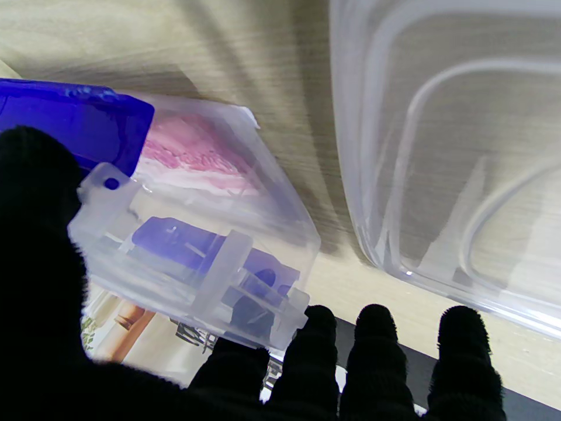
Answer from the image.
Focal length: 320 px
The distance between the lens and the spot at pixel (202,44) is 9.2 cm.
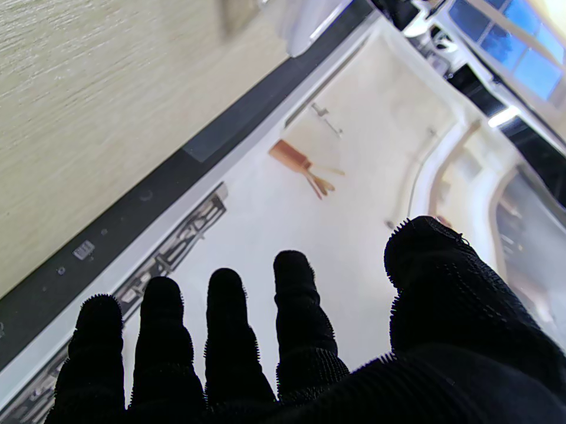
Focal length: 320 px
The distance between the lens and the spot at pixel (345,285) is 59.3 cm.
